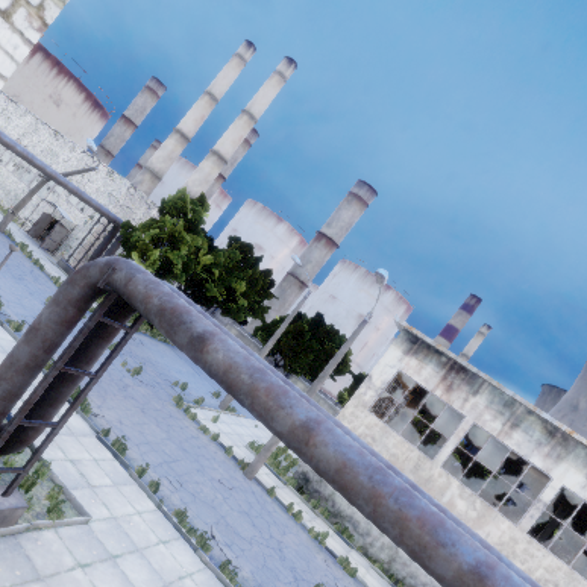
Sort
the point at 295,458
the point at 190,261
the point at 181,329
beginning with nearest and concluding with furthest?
1. the point at 181,329
2. the point at 295,458
3. the point at 190,261

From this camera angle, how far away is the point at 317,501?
2385 cm

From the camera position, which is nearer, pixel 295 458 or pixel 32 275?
pixel 32 275

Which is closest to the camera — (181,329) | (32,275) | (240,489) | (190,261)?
(181,329)

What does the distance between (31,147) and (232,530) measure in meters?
38.0

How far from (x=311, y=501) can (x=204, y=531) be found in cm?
1221

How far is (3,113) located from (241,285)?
28252 mm

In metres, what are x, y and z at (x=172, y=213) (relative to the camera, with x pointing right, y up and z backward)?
(-8.35, 5.41, -32.39)

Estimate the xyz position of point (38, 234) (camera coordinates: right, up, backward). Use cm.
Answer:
(-1998, 458, -3628)

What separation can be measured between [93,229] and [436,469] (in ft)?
91.1

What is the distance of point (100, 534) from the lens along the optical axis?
399 inches

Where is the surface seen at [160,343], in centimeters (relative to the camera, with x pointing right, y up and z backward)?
(-968, -363, -3395)

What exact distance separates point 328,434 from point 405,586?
20215 mm

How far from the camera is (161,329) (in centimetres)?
686

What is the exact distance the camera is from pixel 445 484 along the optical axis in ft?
74.4

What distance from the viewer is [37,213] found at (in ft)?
122

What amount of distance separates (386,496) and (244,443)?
21.5m

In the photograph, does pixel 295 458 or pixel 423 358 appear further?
pixel 295 458

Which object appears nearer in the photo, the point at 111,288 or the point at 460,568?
the point at 460,568

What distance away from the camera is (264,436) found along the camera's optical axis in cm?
3074

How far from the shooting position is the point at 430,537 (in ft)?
16.7

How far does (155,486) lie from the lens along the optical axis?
1349 centimetres

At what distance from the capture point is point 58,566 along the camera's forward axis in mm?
8446
